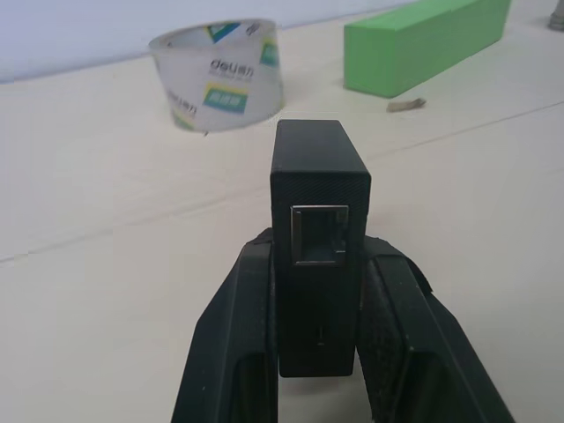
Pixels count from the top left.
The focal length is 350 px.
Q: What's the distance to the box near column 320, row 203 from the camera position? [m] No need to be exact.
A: Roughly 0.07 metres.
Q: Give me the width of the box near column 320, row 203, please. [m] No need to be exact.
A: Something like 0.02 metres.
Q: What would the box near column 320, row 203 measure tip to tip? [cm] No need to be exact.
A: I make the box near column 320, row 203 about 7 centimetres.
